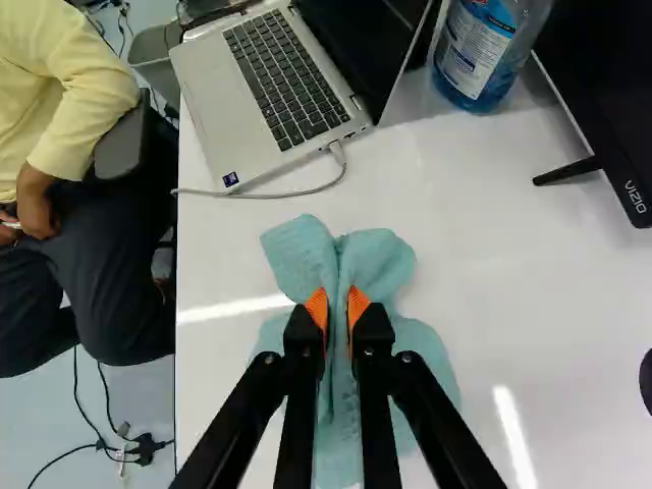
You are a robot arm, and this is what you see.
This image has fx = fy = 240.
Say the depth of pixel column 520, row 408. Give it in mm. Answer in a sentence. The depth of pixel column 520, row 408 is 224 millimetres.
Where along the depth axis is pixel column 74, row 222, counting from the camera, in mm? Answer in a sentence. Along the camera's viewing axis, pixel column 74, row 222 is 491 millimetres out.
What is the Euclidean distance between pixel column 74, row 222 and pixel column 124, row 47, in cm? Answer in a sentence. Between pixel column 74, row 222 and pixel column 124, row 47, the distance is 209.7 centimetres.
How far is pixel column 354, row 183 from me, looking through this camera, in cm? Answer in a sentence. The camera is separated from pixel column 354, row 183 by 30.8 centimetres.
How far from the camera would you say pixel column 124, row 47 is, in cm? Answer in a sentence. Relative to the camera, pixel column 124, row 47 sits at a depth of 168.2 centimetres.
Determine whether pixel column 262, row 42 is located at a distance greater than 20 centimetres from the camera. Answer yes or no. Yes.
